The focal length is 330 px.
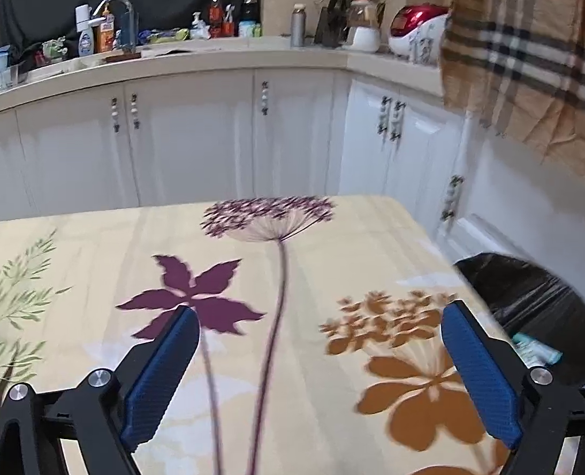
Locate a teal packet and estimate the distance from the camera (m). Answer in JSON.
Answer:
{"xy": [534, 347], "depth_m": 0.389}

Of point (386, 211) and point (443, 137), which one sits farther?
point (443, 137)

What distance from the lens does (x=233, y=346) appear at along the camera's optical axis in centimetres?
24.9

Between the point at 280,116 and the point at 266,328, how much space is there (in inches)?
38.38

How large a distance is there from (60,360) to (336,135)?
1168 mm

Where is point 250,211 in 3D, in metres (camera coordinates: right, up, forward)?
(-0.054, 0.034, 0.418)

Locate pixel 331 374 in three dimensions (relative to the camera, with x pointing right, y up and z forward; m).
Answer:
(0.027, -0.103, 0.229)

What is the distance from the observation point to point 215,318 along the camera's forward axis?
27.4 centimetres

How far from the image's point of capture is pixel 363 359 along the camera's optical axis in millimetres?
240

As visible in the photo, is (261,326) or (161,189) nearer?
(261,326)

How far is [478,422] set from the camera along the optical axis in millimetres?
182

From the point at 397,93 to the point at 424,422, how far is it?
2.863 ft

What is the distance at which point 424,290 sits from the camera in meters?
0.300

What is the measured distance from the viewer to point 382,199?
0.453m

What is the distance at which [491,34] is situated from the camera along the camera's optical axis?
0.437m

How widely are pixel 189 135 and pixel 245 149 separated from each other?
0.689 feet

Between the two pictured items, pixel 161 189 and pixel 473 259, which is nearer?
pixel 473 259

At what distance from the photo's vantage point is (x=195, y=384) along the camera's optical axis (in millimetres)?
218
